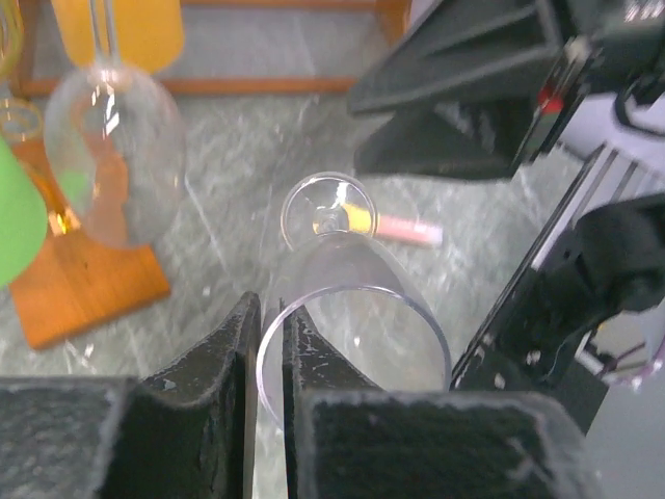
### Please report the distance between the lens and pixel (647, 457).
It's 437 mm away.

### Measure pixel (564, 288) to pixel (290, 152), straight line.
Around 319 mm.

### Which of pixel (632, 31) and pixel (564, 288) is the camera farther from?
That's pixel (564, 288).

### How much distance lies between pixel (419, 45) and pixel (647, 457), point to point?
About 449 mm apart.

